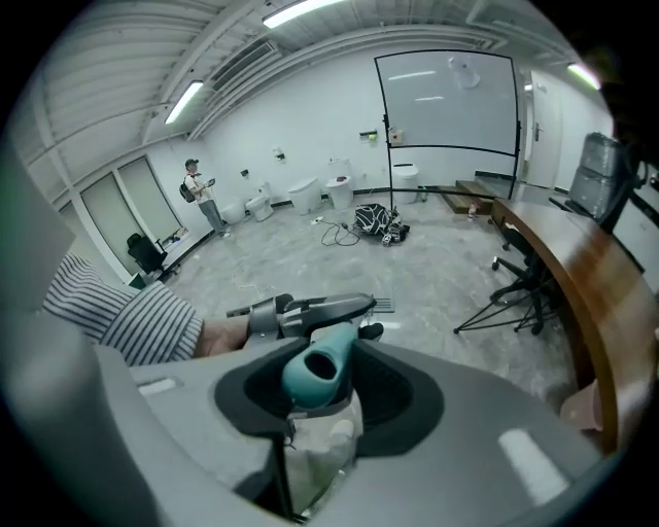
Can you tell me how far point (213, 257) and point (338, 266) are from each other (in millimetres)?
2246

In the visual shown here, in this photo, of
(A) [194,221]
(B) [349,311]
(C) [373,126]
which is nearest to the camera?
(B) [349,311]

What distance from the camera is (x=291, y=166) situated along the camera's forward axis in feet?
9.305

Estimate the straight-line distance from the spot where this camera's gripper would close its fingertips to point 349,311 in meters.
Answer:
0.065

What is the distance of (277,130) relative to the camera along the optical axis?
2.400 meters

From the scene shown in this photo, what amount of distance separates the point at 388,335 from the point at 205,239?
14.366 ft

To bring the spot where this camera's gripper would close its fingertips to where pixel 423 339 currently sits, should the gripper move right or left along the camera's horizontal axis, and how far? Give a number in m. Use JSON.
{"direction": "right", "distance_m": 0.526}

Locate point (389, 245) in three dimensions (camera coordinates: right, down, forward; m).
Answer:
(0.569, -0.167, 1.437)

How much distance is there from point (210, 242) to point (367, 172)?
3.617 meters

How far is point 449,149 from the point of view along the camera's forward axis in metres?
1.784

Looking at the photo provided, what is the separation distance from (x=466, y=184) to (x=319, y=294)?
275.8 centimetres

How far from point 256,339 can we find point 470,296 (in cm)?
123.2

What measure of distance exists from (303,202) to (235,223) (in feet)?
7.113

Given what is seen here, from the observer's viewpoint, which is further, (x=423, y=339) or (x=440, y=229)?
(x=440, y=229)

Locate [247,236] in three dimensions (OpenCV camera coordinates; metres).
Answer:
(-1.480, -0.474, 2.558)

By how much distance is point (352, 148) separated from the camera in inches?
91.32

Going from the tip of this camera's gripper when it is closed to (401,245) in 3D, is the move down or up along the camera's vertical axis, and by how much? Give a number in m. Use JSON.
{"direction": "up", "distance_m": 0.217}

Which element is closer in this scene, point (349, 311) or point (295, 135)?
point (349, 311)

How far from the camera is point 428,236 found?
1.404 metres

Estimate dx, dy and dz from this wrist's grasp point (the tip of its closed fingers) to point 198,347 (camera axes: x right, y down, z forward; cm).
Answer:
(-13.1, 3.5, 1.4)

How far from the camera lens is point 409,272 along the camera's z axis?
1129 millimetres

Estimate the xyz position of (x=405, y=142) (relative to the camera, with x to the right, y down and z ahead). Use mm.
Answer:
(681, -1101, 1129)

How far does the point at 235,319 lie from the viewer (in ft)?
0.489

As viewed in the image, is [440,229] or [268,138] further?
[268,138]

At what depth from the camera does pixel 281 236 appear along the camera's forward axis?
2170 mm

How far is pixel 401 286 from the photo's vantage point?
1.051m

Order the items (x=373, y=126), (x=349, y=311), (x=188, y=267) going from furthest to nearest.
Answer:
(x=188, y=267) > (x=373, y=126) > (x=349, y=311)
